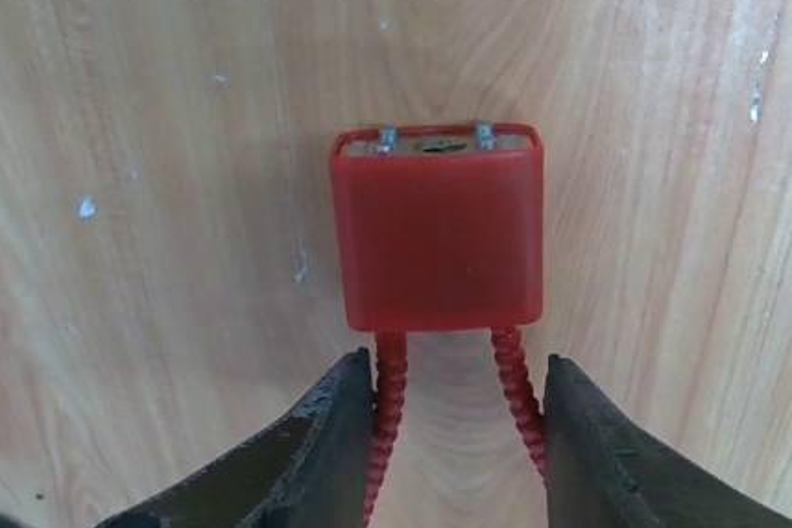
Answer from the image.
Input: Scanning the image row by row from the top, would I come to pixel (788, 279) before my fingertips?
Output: yes
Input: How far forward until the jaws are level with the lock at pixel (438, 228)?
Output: 0.8 centimetres
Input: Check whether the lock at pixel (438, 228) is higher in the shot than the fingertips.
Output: yes
